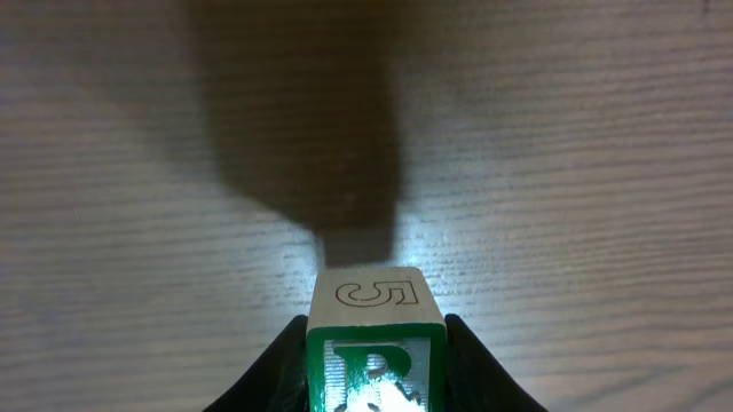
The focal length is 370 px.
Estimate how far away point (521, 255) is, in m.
0.132
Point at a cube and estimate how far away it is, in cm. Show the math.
Location: (375, 338)
Edge pixels: (306, 339), (446, 339)
Span in pixels = 446 − 306 = 140 px
Physical span ≈ 2.9 cm
Distance = focal length × physical span ÷ span in pixels = 370 × 2.9 ÷ 140 = 7.7 cm
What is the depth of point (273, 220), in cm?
11.8
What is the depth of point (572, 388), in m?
0.162
